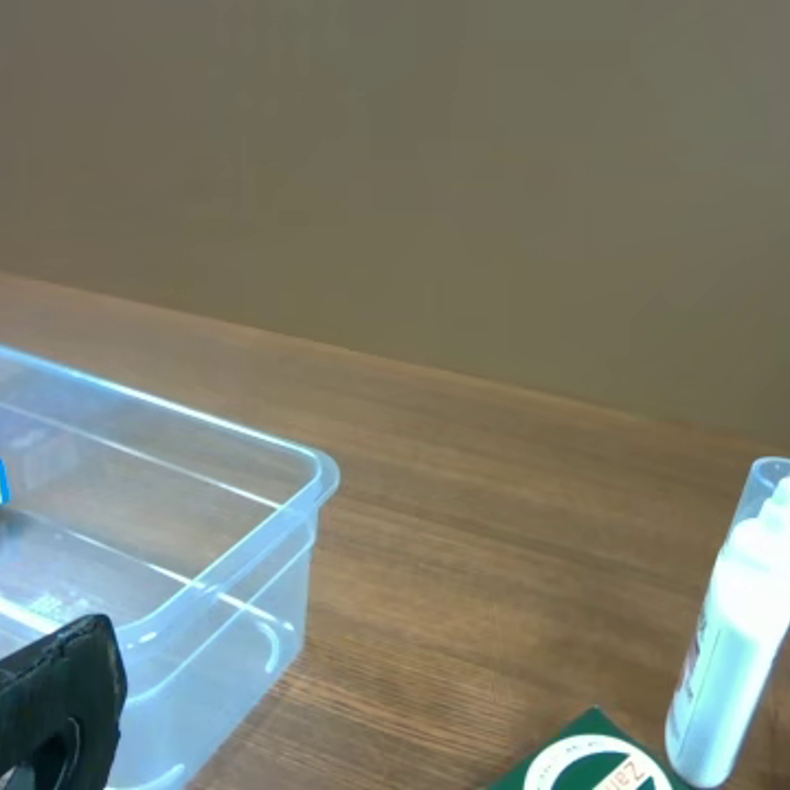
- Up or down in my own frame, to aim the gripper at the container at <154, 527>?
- Down.
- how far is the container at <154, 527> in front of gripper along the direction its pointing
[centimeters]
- 23.5 centimeters.
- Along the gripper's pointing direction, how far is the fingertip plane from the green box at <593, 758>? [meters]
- 0.117 meters.
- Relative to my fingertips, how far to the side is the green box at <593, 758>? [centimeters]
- Right by 4.2 centimeters.
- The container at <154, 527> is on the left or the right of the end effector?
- Left.
